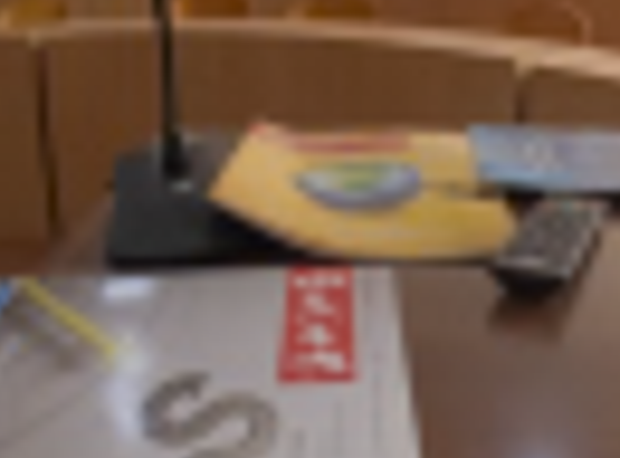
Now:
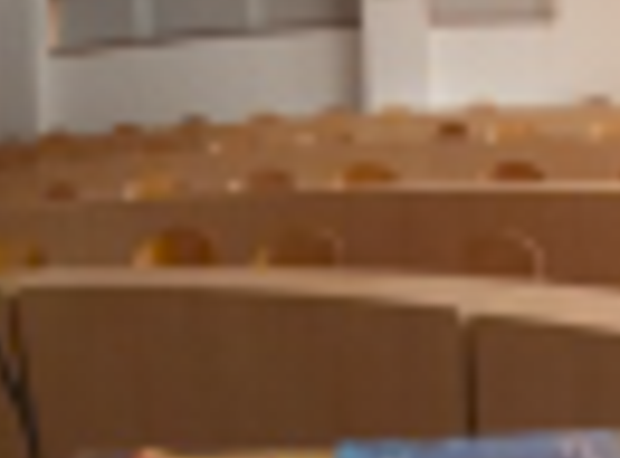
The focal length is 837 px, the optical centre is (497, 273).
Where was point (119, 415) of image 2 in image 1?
hidden
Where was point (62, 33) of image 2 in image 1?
out of view
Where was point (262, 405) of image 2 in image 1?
hidden
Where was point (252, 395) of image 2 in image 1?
hidden
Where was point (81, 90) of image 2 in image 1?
out of view
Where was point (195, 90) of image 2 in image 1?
out of view
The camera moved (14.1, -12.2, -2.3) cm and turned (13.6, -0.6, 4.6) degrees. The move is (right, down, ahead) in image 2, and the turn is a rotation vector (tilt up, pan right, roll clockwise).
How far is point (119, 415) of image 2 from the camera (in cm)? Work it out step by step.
Match in image 1: hidden, so can't triangulate
Depth by eye ≈ 256.9 cm
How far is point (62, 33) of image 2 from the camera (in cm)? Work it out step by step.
Match in image 1: out of view, so can't triangulate
Depth by eye ≈ 673.4 cm
